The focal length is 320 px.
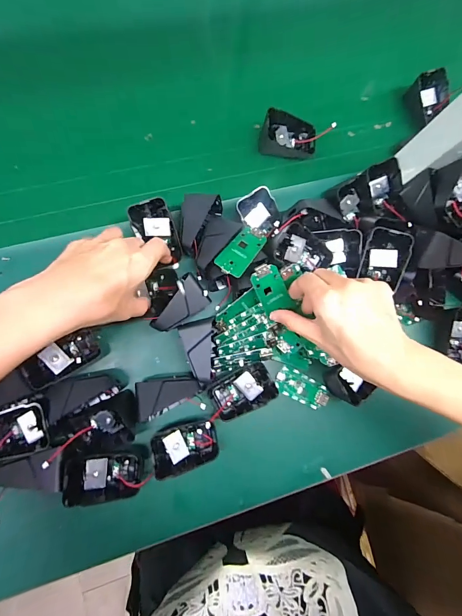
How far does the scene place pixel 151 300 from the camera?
349mm

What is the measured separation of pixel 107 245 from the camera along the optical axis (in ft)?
0.853

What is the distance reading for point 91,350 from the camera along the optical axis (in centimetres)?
34.0

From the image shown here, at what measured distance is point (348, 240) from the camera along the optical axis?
0.369 m

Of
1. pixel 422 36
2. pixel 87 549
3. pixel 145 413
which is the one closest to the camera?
pixel 145 413

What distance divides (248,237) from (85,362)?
21.8 cm

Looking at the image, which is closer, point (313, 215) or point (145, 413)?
point (145, 413)

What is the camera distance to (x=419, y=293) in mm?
373

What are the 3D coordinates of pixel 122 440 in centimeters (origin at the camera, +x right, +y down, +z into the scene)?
(-10.7, 13.2, 31.6)

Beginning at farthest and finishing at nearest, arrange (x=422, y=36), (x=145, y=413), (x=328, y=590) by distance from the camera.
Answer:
(x=422, y=36) → (x=145, y=413) → (x=328, y=590)

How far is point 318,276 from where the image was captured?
0.968 feet

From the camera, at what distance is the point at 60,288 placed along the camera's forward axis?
0.222 m

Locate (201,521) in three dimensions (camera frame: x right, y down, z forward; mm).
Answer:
(-32, 234, 349)

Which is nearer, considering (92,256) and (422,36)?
(92,256)

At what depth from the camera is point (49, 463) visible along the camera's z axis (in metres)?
0.296

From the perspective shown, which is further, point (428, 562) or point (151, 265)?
point (428, 562)

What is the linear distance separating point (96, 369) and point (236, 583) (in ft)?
0.763

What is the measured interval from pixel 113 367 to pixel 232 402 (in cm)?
13.6

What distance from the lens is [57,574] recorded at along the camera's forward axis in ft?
1.087

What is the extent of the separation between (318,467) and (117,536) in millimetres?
234

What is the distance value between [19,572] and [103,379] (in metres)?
0.215

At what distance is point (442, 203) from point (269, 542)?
0.375m

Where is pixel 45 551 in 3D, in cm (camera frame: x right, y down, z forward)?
(-19.2, 25.2, 32.9)
